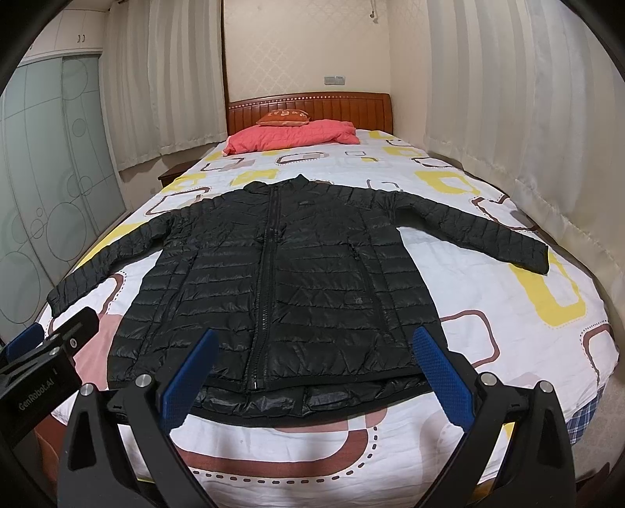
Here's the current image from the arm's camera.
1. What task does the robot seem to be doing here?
It seems to be getting ready to fold a jacket laid out flat.
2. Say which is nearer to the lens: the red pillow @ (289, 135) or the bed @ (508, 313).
The bed
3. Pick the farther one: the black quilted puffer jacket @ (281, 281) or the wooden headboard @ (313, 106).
The wooden headboard
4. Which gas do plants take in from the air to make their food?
Carbon dioxide
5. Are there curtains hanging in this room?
Yes, there are.
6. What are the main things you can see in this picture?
Bed, jacket, pillows, headboard, curtains, wardrobe, gripper arms
